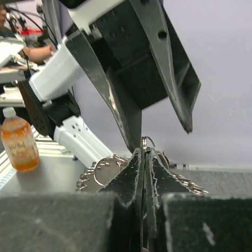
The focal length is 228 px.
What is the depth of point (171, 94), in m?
0.171
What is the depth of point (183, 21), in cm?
58.9
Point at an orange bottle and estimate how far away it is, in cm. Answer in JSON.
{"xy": [19, 142], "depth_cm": 67.6}
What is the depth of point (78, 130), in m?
0.490
